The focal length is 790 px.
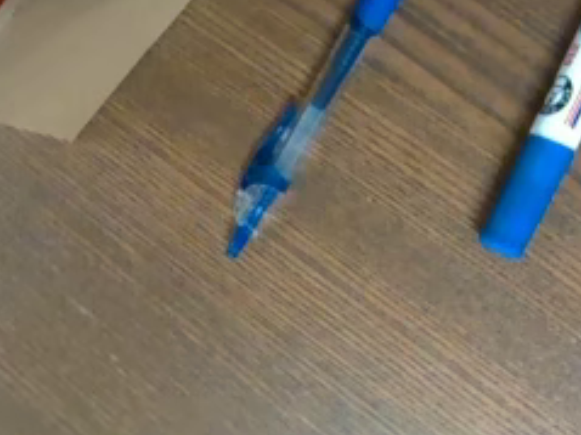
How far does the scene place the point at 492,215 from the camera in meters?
0.269

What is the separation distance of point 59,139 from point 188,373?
9.8cm

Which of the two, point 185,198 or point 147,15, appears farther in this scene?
point 185,198

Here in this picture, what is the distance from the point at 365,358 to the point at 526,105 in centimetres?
9.9

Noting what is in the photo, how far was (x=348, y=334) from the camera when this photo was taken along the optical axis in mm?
278

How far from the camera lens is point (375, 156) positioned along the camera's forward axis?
277 mm

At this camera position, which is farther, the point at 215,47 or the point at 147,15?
the point at 215,47

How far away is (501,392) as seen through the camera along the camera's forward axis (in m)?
0.275

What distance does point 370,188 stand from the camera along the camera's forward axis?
10.91 inches

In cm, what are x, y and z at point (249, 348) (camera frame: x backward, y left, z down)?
(-28.0, 1.5, 4.6)

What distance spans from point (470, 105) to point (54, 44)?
0.457 feet

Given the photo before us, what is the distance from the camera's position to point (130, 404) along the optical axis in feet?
0.930

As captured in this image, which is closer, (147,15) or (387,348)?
(147,15)

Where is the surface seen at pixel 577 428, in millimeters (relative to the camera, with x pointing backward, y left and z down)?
(-273, -91, 69)

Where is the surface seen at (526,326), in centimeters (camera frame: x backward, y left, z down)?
(-27.4, -7.6, 3.6)

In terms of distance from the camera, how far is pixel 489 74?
27.5 cm

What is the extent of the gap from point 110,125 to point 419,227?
0.115 metres

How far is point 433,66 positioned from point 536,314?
88mm

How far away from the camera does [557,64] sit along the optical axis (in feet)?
0.896

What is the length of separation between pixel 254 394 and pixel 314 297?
1.60 inches

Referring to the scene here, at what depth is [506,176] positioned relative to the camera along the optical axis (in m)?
0.274
